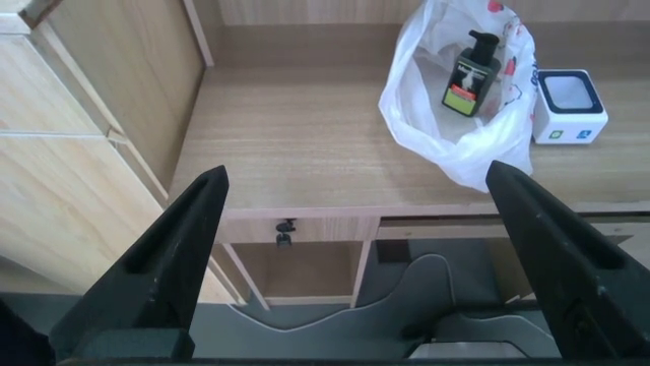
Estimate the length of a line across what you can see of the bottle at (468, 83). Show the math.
Real size ≈ 13.0 cm
Edge pixels: (456, 110), (492, 35)
Apparent size = sqrt((492 - 456)^2 + (110 - 35)^2) = 83 px
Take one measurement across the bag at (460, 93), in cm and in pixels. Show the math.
Real size ≈ 21.3 cm
Edge pixels: (384, 89), (535, 98)
Apparent size = sqrt((535 - 384)^2 + (98 - 89)^2) = 151 px
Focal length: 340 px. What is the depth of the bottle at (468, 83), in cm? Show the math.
Distance from the camera = focal length * real size / apparent size = 340 * 13.0 / 83 = 53.3 cm
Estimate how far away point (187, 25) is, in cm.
59.0
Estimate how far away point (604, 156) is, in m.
0.541
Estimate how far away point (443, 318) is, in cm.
107.6
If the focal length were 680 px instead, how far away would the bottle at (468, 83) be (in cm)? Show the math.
Distance from the camera = focal length * real size / apparent size = 680 * 13.0 / 83 = 106.5 cm
